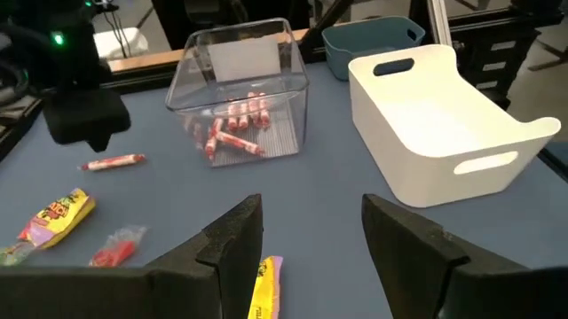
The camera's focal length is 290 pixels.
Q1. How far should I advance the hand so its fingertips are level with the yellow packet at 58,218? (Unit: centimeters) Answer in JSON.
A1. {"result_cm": 18}

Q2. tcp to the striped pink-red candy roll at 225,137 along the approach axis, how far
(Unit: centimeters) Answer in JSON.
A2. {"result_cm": 22}

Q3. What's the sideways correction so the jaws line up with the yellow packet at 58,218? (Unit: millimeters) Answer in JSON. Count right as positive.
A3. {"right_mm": -265}

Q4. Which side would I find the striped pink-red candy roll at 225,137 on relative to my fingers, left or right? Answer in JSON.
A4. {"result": "left"}

